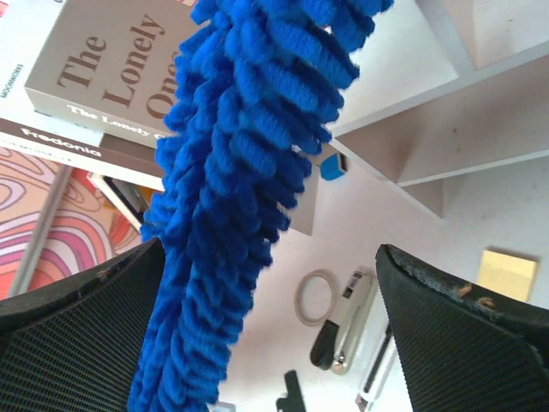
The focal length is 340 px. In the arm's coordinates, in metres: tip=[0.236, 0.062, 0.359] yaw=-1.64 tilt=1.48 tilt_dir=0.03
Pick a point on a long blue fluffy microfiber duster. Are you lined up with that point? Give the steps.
Long blue fluffy microfiber duster: at (260, 76)
Going straight down, the gripper lands at: (522, 349)
Error right in the image ≈ 0.042 m (as if seen from straight overhead; perspective puts the point's pixel left of the landing spot)
Error up in the image ≈ 0.037 m
Image right, in the arm's axes = (cos(yaw), sin(yaw)) = (cos(-1.64), sin(-1.64)) = (-0.069, -0.998)
Image up, in the arm's axes = (-sin(yaw), cos(yaw)) = (0.998, -0.069)
Move = error right × image right + error up × image up = 0.042 × (-0.069, -0.998) + 0.037 × (0.998, -0.069) = (0.034, -0.044) m
Target = tip + move = (0.236, 0.062) + (0.034, -0.044) = (0.270, 0.018) m
Distance to move = √(0.034² + (-0.044)²) = 0.056 m
Lined up (within 0.02 m)? 0.056 ≥ 0.02, so no
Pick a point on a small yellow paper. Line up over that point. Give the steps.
Small yellow paper: at (508, 275)
Going straight down, the gripper lands at: (522, 349)
Error right in the image ≈ 0.014 m (as if seen from straight overhead; perspective puts the point's pixel left of the landing spot)
Error up in the image ≈ 0.074 m
Image right, in the arm's axes = (cos(yaw), sin(yaw)) = (cos(-1.64), sin(-1.64)) = (-0.069, -0.998)
Image up, in the arm's axes = (-sin(yaw), cos(yaw)) = (0.998, -0.069)
Move = error right × image right + error up × image up = 0.014 × (-0.069, -0.998) + 0.074 × (0.998, -0.069) = (0.073, -0.019) m
Target = tip + move = (0.236, 0.062) + (0.073, -0.019) = (0.309, 0.043) m
Distance to move = √(0.073² + (-0.019)²) = 0.075 m
Already lined up (within 0.02 m)? 0.075 ≥ 0.02, so no
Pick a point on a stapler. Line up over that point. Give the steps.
Stapler: at (336, 343)
Going straight down, the gripper lands at: (522, 349)
Error right in the image ≈ -0.205 m
Error up in the image ≈ 0.026 m
Image right, in the arm's axes = (cos(yaw), sin(yaw)) = (cos(-1.64), sin(-1.64)) = (-0.069, -0.998)
Image up, in the arm's axes = (-sin(yaw), cos(yaw)) = (0.998, -0.069)
Move = error right × image right + error up × image up = -0.205 × (-0.069, -0.998) + 0.026 × (0.998, -0.069) = (0.040, 0.203) m
Target = tip + move = (0.236, 0.062) + (0.040, 0.203) = (0.276, 0.265) m
Distance to move = √(0.040² + 0.203²) = 0.207 m
Already lined up (within 0.02 m)? 0.207 ≥ 0.02, so no
